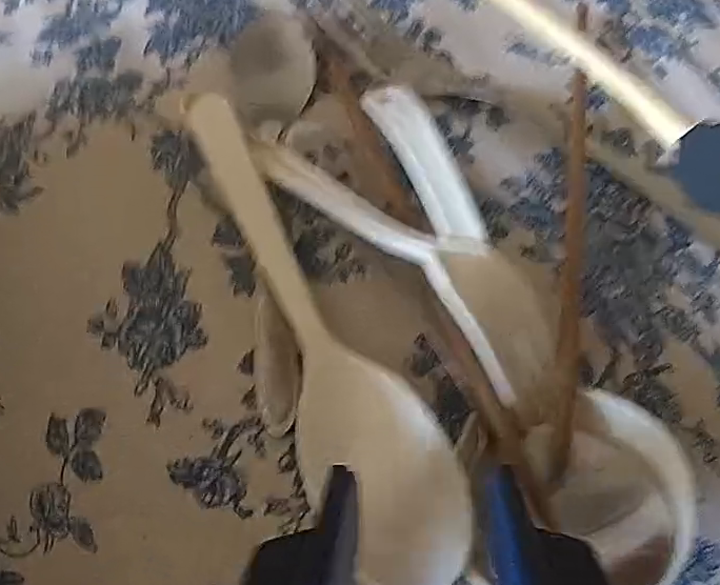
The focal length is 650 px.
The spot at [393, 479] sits 13.6 centimetres from the camera.
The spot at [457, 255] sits 15.4 centimetres from the camera.
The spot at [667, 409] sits 16.1 centimetres from the camera.
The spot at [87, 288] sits 16.8 centimetres from the camera.
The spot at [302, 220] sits 18.5 centimetres from the camera.
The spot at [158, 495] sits 14.0 centimetres from the camera.
